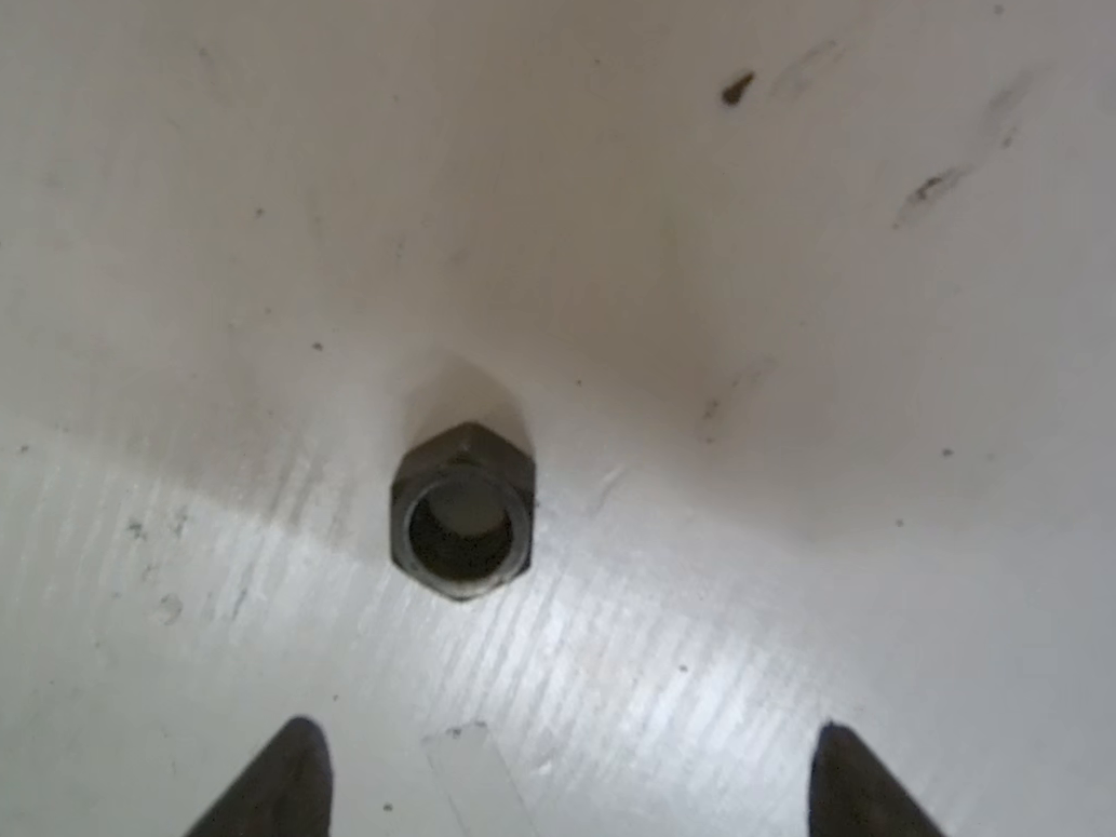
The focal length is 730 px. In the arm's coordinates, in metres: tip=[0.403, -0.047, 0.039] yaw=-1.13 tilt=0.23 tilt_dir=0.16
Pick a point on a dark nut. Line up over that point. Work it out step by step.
Dark nut: at (459, 522)
Spot straight below the gripper: (555, 639)
Gap right in the picture ≈ -0.014 m
Gap up in the picture ≈ 0.023 m
Picture right, in the arm's axes = (cos(yaw), sin(yaw)) = (cos(-1.13), sin(-1.13)) = (0.427, -0.904)
Picture up, in the arm's axes = (-sin(yaw), cos(yaw)) = (0.904, 0.427)
Move = gap right × picture right + gap up × picture up = -0.014 × (0.427, -0.904) + 0.023 × (0.904, 0.427) = (0.015, 0.022) m
Goal = tip + move = (0.403, -0.047) + (0.015, 0.022) = (0.418, -0.025) m
Length of the move = √(0.015² + 0.022²) = 0.027 m
Lined up to begin with (within 0.02 m)? 0.027 ≥ 0.02, so no
